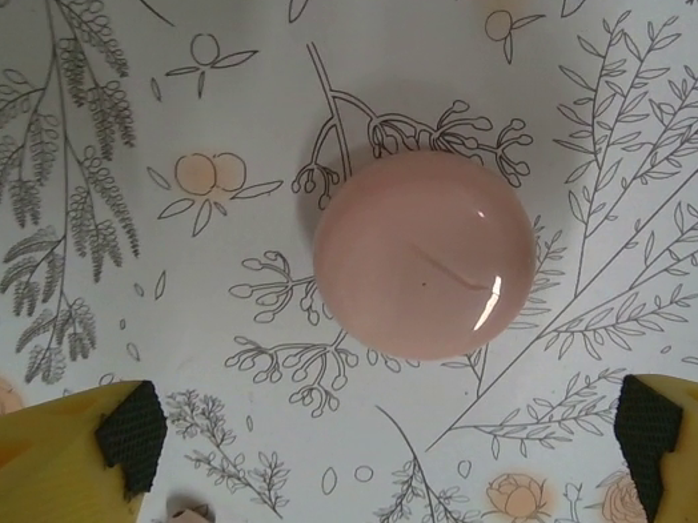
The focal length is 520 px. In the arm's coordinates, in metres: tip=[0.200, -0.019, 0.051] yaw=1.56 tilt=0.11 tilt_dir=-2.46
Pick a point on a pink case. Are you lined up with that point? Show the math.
Pink case: at (424, 253)
Spot straight below the gripper: (397, 321)
Error right in the image ≈ 0.006 m
Error up in the image ≈ 0.017 m
Image right, in the arm's axes = (cos(yaw), sin(yaw)) = (cos(1.56), sin(1.56)) = (0.011, 1.000)
Image up, in the arm's axes = (-sin(yaw), cos(yaw)) = (-1.000, 0.011)
Move = error right × image right + error up × image up = 0.006 × (0.011, 1.000) + 0.017 × (-1.000, 0.011) = (-0.017, 0.006) m
Goal = tip + move = (0.200, -0.019) + (-0.017, 0.006) = (0.183, -0.013) m
Distance to move = √((-0.017)² + 0.006²) = 0.018 m
Lined up (within 0.02 m)? 0.018 < 0.02, so yes
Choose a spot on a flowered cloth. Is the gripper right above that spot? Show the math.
Flowered cloth: at (155, 45)
Spot straight below the gripper: (397, 321)
Error right in the image ≈ -0.054 m
Error up in the image ≈ 0.060 m
Image right, in the arm's axes = (cos(yaw), sin(yaw)) = (cos(1.56), sin(1.56)) = (0.011, 1.000)
Image up, in the arm's axes = (-sin(yaw), cos(yaw)) = (-1.000, 0.011)
Move = error right × image right + error up × image up = -0.054 × (0.011, 1.000) + 0.060 × (-1.000, 0.011) = (-0.061, -0.053) m
Goal = tip + move = (0.200, -0.019) + (-0.061, -0.053) = (0.139, -0.072) m
Distance to move = √((-0.061)² + (-0.053)²) = 0.081 m
Lined up (within 0.02 m)? 0.081 ≥ 0.02, so no
